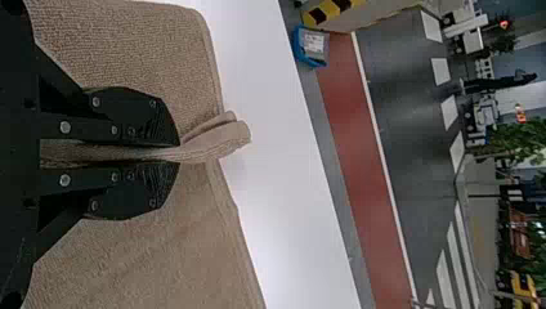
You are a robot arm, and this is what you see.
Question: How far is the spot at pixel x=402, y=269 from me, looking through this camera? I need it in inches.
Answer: 116.9 in

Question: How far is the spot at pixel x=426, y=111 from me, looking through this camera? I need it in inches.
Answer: 184.0 in

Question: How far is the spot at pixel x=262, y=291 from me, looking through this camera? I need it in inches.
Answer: 12.4 in

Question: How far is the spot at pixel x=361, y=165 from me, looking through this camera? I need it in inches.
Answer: 100.2 in

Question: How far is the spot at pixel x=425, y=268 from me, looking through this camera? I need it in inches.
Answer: 138.2 in

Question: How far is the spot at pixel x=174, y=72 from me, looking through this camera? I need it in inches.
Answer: 9.9 in

